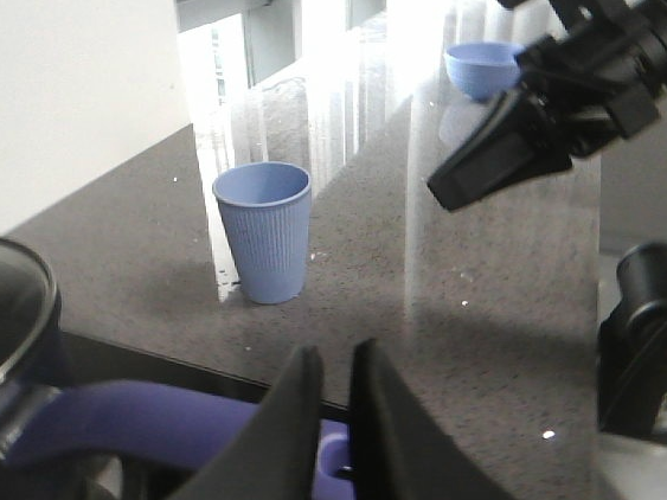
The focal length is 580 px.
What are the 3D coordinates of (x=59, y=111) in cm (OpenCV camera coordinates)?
(-31.0, -15.7, 66.4)

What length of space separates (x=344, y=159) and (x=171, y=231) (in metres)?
0.257

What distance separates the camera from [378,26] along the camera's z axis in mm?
1447

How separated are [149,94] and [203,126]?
105mm

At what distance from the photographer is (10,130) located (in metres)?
0.608

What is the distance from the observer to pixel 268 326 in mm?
497

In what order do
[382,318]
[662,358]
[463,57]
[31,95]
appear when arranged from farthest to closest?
[463,57] > [31,95] > [382,318] > [662,358]

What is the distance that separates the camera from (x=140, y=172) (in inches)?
29.47

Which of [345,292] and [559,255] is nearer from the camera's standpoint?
[345,292]

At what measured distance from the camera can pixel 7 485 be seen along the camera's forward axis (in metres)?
0.255

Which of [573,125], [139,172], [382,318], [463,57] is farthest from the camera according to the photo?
[463,57]

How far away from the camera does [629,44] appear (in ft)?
1.052

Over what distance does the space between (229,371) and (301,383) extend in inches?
14.74

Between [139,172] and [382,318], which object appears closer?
[382,318]

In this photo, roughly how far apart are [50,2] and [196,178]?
244mm

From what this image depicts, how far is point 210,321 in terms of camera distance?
504mm

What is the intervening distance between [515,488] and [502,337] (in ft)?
0.448

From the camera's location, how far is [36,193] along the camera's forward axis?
26.00 inches

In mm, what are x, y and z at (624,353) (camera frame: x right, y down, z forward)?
(222, 79, 453)

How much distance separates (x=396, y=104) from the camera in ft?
3.108

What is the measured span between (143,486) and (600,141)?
336 millimetres

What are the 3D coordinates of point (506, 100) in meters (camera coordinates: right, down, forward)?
(0.110, -0.095, 0.368)

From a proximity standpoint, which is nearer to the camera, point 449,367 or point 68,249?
point 449,367
